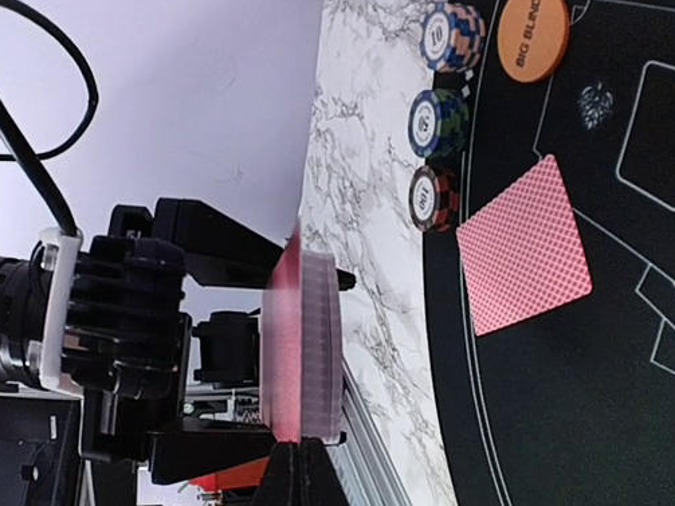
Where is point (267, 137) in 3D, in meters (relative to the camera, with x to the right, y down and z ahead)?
(-0.098, -0.164, 0.639)

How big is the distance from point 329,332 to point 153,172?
56.4cm

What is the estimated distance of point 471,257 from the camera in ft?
0.819

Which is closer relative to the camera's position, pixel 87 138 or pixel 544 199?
pixel 544 199

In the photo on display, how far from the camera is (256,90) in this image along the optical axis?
59.7 centimetres

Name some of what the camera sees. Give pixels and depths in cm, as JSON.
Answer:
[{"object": "face-down card", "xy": [525, 244], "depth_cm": 20.7}]

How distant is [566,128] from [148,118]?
55.5cm

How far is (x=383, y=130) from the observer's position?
36.9 centimetres

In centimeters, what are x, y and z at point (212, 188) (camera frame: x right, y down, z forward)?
(-18.4, -9.5, 66.1)

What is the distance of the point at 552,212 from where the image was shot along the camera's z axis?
0.189m

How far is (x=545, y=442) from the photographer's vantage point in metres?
0.187

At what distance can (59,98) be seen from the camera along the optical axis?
528 mm

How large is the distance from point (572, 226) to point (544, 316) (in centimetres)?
4.3

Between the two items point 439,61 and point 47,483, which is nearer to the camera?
point 439,61

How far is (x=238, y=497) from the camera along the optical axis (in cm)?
302.4

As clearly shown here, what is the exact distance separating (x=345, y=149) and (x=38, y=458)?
550.1 centimetres

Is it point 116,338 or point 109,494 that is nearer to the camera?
point 116,338

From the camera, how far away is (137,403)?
0.514 ft
